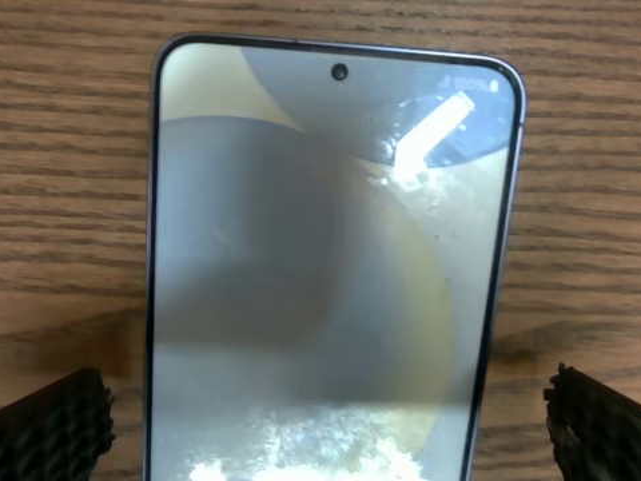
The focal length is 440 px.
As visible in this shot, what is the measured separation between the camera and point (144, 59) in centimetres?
9.3

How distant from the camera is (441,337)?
10.0 centimetres

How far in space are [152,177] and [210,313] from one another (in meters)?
0.032

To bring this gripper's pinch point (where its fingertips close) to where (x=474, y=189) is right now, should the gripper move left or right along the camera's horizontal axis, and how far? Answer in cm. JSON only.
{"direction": "right", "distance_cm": 3.4}

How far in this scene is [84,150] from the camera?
3.78 inches

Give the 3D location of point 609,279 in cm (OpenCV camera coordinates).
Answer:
(6.8, 0.9, 10.2)

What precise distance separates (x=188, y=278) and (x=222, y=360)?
0.020 m

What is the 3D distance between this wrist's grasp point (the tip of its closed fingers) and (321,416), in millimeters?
9

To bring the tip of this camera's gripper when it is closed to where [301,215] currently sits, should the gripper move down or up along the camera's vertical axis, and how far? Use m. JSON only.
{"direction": "up", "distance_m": 0.039}

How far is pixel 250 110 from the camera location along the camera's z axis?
89mm

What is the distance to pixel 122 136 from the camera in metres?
0.096

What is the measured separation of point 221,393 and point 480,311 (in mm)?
62

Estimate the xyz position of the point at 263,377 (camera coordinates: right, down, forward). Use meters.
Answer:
(-0.013, 0.031, 0.099)

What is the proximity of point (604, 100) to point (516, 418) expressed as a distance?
0.254ft

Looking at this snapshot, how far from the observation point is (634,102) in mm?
96

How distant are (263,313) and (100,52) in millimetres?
67

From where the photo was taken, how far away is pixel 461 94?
0.091 metres

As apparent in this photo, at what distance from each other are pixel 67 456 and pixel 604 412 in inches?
3.95

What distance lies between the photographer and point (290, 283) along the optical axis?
0.316 feet

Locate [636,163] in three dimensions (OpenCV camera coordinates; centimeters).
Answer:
(7.2, -1.7, 9.8)

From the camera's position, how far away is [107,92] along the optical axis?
0.094 metres

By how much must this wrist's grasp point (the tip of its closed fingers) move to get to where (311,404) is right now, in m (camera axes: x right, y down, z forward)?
(-0.001, 0.004, 0.005)
